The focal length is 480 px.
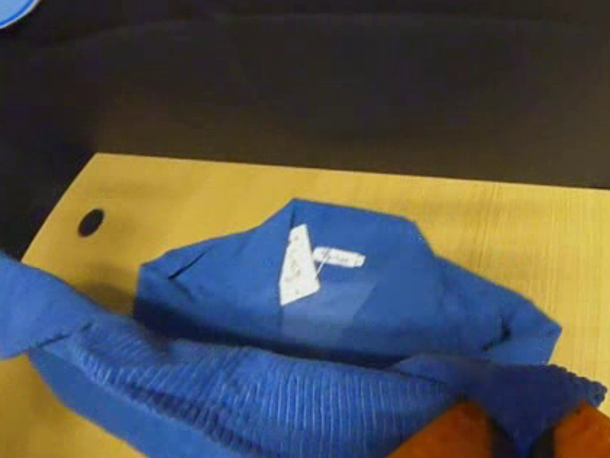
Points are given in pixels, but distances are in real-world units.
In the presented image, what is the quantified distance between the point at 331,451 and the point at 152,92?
1.499ft

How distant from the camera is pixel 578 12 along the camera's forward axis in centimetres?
21.5

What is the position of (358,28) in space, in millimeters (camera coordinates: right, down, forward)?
(28, -160, 302)

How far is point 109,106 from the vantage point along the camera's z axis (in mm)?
549

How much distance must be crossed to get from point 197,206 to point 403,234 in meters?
0.29

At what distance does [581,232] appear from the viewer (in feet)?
1.25

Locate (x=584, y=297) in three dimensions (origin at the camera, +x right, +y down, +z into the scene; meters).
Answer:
(0.235, 0.073, 0.341)

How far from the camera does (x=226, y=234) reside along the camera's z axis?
0.55m

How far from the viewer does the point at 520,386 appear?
0.11 metres

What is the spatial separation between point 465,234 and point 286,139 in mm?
223

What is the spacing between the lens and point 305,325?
428 mm

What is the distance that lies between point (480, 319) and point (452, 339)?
0.100 feet

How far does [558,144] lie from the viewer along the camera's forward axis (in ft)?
1.15

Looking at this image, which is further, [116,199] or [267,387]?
[116,199]

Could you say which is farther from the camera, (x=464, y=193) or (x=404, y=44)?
(x=464, y=193)

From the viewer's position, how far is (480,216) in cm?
43.7

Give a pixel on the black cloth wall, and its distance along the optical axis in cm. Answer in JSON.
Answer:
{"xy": [494, 57], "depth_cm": 28.2}

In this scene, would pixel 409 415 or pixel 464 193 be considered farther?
pixel 464 193
